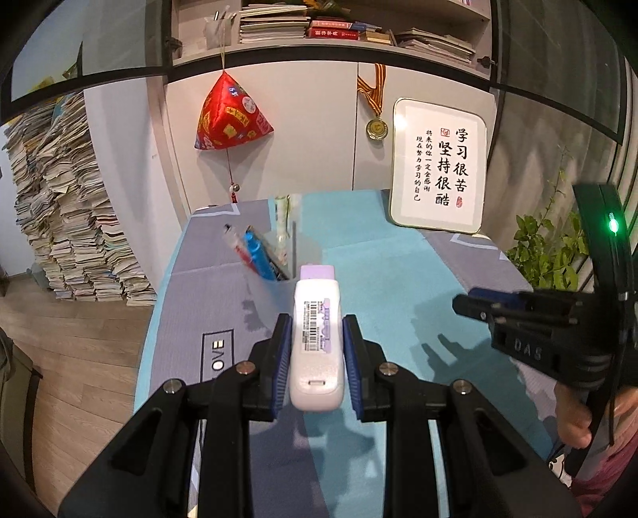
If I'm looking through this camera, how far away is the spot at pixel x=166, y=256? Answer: 0.701 m
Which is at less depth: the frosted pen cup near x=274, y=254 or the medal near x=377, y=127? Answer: the frosted pen cup
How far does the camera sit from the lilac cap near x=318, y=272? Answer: 0.141 m
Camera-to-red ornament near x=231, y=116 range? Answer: 0.419 m
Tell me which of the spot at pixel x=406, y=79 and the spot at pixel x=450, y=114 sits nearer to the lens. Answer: the spot at pixel x=450, y=114
